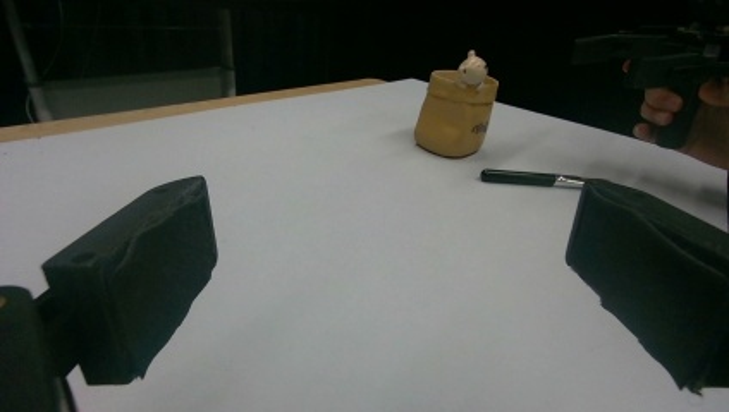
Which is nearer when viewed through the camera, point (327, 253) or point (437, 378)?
point (437, 378)

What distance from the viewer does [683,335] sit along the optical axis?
6.5cm

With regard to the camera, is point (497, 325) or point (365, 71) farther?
point (365, 71)

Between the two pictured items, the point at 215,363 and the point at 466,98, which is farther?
the point at 466,98

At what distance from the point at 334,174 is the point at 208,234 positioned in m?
0.258

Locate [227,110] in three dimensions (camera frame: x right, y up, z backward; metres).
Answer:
(-0.171, 0.119, -0.464)

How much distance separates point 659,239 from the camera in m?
0.068

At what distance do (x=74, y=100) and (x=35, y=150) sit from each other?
1390 mm

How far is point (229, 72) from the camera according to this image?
5.907ft

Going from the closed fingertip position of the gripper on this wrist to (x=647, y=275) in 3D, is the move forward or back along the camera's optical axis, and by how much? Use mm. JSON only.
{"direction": "back", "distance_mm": 41}

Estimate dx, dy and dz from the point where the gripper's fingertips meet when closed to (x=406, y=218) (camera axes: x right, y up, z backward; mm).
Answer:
(22, -8, -175)

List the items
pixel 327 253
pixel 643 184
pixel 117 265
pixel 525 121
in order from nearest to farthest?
pixel 117 265, pixel 327 253, pixel 643 184, pixel 525 121

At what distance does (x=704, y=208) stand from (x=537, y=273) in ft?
0.835

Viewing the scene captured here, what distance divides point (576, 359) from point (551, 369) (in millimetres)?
18

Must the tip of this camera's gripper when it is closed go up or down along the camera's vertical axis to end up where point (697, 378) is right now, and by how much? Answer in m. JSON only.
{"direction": "down", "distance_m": 0.028}

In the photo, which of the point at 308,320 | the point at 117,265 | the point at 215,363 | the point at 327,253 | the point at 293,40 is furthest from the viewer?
the point at 293,40

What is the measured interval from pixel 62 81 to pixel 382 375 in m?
1.702

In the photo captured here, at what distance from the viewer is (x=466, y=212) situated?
0.306 metres

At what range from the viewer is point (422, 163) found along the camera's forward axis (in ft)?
1.258

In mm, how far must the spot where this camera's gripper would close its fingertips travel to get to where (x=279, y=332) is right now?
106

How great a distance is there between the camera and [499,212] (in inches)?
12.30

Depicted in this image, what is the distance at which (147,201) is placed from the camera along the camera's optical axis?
0.247ft

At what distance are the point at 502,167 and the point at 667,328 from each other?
1.146ft

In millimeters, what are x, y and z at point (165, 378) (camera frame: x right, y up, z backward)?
(-83, -72, -154)

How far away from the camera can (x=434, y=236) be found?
27.1 centimetres

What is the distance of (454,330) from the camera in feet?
0.639

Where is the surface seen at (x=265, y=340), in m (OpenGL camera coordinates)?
(-0.047, -0.064, -0.176)
